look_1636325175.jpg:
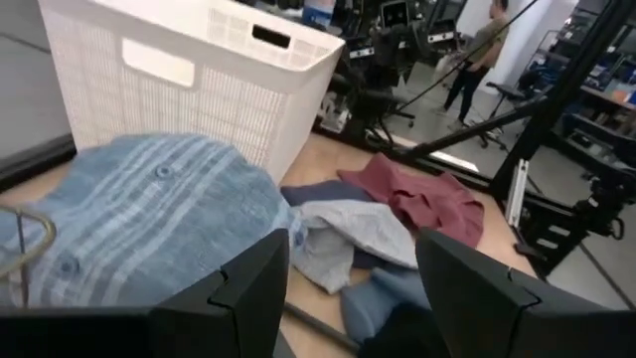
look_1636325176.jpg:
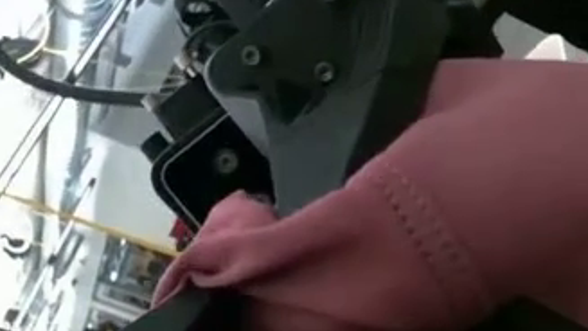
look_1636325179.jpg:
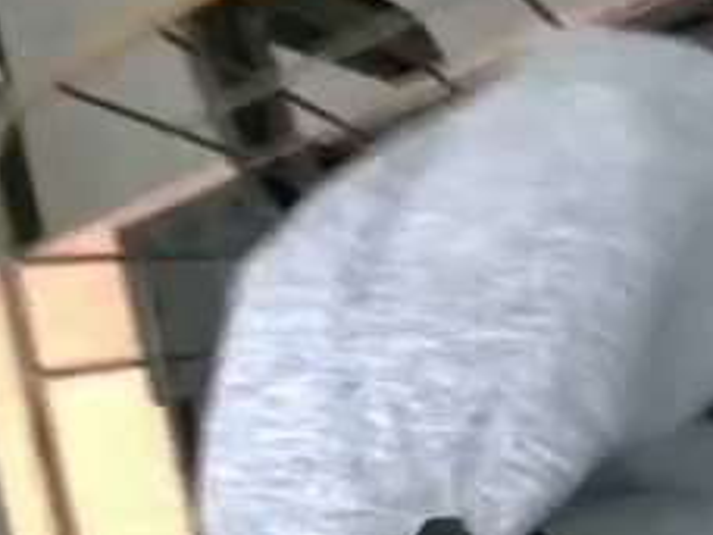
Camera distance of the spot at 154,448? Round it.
0.35 m
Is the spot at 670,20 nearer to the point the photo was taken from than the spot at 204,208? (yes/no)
Yes
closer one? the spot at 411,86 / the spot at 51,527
The spot at 411,86
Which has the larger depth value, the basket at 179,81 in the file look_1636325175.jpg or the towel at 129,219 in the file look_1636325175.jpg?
The basket
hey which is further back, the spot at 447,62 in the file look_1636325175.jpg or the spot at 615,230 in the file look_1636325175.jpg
The spot at 615,230 in the file look_1636325175.jpg
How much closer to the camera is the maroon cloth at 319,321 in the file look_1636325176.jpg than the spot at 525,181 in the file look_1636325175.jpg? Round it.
0.61 m
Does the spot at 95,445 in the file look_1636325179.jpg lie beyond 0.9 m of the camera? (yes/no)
No
